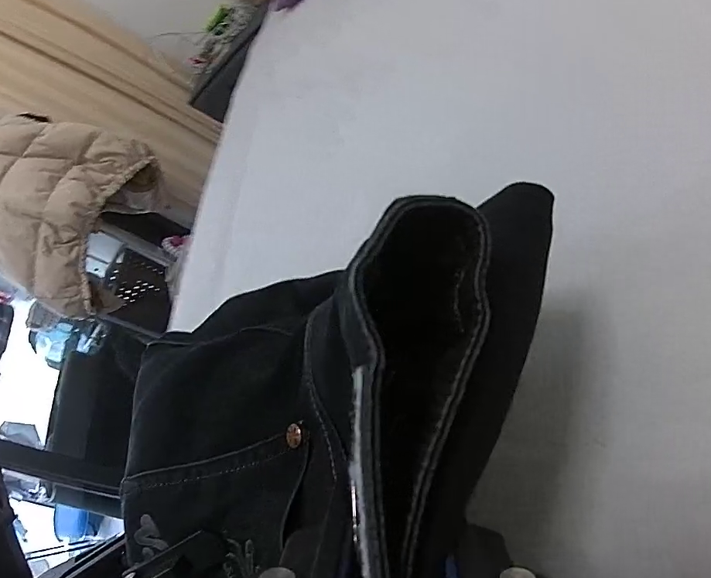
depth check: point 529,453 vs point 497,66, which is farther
It's point 497,66.

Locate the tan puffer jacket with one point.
42,201

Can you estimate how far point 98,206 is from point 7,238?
That's roughly 301 mm.

